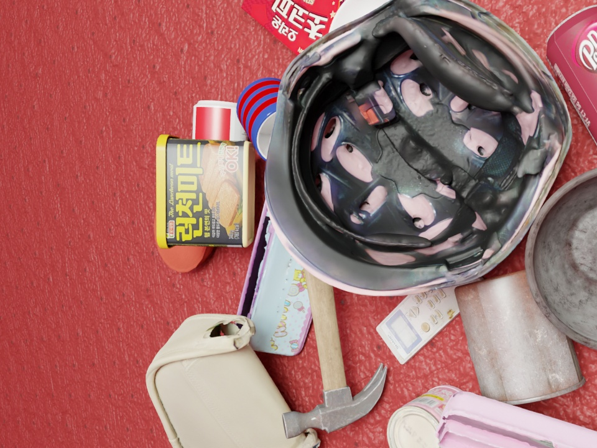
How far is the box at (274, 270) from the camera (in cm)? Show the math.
Edges: (265, 203), (295, 355)
Physical size ≈ 18.8 cm
Size in pixels = √((295 - 265)² + (355 - 203)²) = 155 px
Focal length ≈ 570 px
Depth = focal length × physical size / size in pixels = 570 × 18.8 / 155 = 69.1 cm
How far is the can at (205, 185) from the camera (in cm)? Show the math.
Edges: (205, 139), (205, 246)
Physical size ≈ 12.6 cm
Size in pixels = 246 - 139 = 107 px
Depth = focal length × physical size / size in pixels = 570 × 12.6 / 107 = 67.1 cm
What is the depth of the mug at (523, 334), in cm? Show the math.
Edges: (502, 276), (539, 401)
Physical size ≈ 11.9 cm
Size in pixels = √((539 - 502)² + (401 - 276)²) = 130 px
Depth = focal length × physical size / size in pixels = 570 × 11.9 / 130 = 52.2 cm
